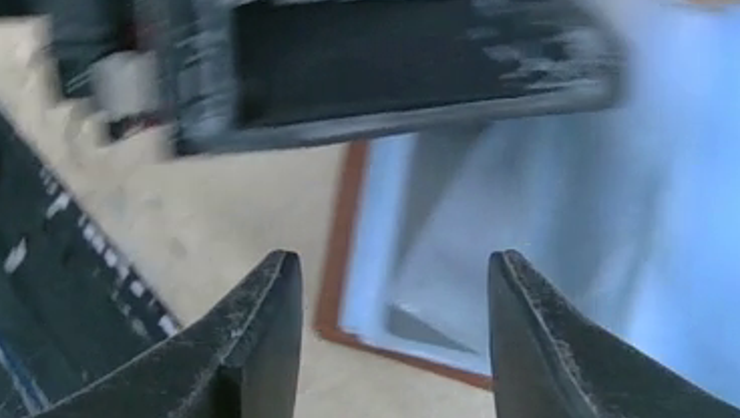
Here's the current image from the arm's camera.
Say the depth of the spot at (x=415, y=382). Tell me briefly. Around 0.237 m.
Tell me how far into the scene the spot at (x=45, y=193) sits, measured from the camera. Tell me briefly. Close to 0.330 m.
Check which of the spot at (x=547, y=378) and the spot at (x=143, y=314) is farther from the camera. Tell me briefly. I'd go with the spot at (x=143, y=314).
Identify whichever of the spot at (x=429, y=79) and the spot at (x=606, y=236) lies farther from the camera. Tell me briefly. The spot at (x=606, y=236) is farther.
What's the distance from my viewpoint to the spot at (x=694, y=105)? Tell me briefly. It's roughly 0.191 m from the lens.
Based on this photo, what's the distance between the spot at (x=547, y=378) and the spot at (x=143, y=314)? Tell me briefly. I get 0.226 m.
